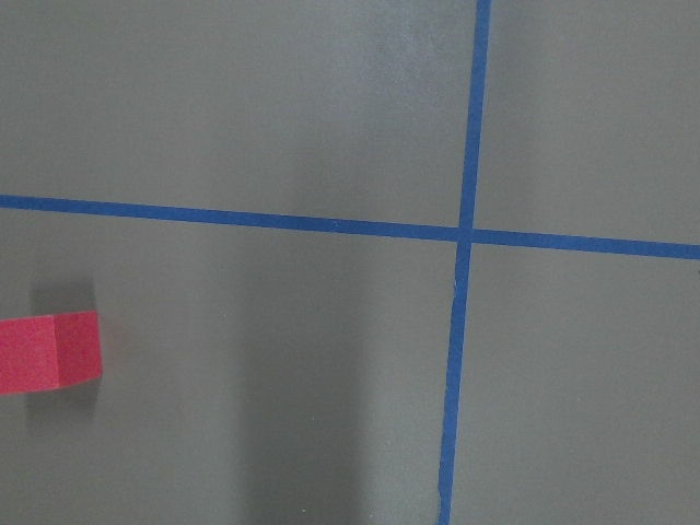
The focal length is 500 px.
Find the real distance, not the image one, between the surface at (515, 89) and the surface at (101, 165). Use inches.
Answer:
It comes to 12.5 inches.
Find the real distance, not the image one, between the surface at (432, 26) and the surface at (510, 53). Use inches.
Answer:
It comes to 2.3 inches.
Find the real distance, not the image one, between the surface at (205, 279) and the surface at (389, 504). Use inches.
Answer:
It comes to 8.4 inches.
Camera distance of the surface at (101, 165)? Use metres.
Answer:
The depth is 0.389 metres.
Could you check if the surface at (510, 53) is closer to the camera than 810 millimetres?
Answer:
Yep.
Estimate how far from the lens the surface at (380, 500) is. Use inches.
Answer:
14.4 inches or so.
